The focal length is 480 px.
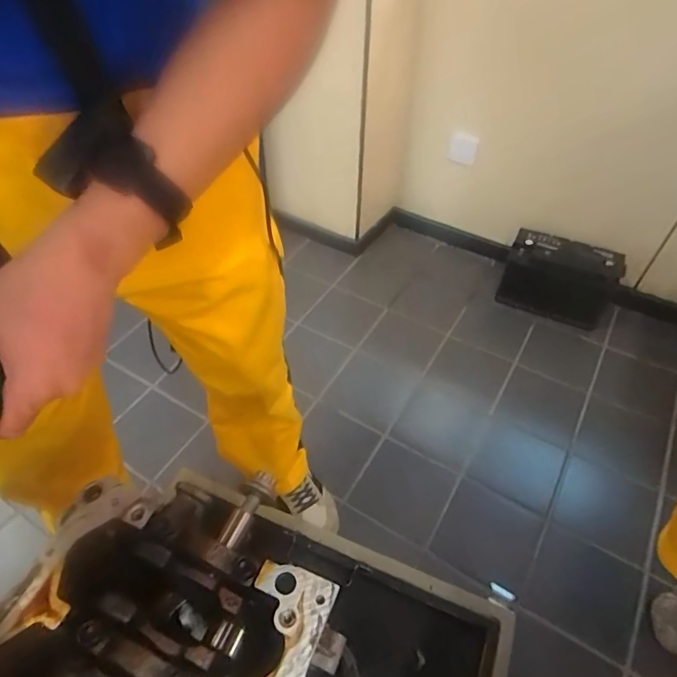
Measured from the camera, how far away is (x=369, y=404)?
141.1 centimetres

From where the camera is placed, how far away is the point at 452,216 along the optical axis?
1707 mm

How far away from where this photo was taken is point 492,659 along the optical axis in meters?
0.782

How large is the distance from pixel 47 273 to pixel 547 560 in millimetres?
1096

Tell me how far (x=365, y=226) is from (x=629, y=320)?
0.876 m

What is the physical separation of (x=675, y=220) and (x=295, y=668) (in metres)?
1.511

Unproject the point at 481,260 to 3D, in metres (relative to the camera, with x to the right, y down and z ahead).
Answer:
(0.495, -0.268, 1.686)

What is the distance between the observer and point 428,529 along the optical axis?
1114 mm

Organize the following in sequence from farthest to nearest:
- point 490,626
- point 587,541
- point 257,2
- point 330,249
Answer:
1. point 330,249
2. point 587,541
3. point 490,626
4. point 257,2

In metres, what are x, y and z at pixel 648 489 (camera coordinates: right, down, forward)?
(0.715, 0.349, 1.120)

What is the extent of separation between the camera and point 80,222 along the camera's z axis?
300 millimetres

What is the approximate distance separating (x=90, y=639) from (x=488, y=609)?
2.341ft

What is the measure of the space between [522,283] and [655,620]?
0.876 m

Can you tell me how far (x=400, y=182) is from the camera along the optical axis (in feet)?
5.584

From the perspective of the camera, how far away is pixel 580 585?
984mm

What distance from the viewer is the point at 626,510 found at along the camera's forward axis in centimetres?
109.9

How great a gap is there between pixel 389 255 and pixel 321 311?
34.1 cm

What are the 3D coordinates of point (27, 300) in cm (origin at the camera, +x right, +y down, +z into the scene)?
(-19.5, -2.3, 29.8)

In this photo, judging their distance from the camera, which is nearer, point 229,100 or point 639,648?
point 229,100

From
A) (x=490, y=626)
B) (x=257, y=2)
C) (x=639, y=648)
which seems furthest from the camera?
(x=639, y=648)

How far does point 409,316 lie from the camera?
1519mm

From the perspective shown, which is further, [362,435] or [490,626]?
[362,435]

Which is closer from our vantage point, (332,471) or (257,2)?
(257,2)
